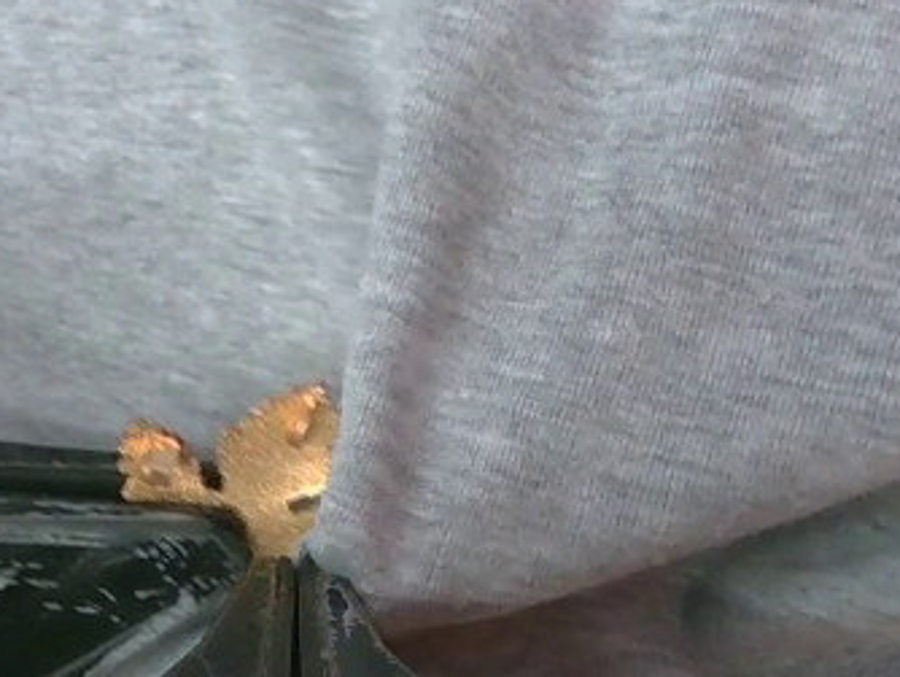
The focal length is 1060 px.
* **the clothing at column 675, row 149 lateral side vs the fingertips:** Right
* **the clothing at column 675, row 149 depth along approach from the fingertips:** 3.3 centimetres
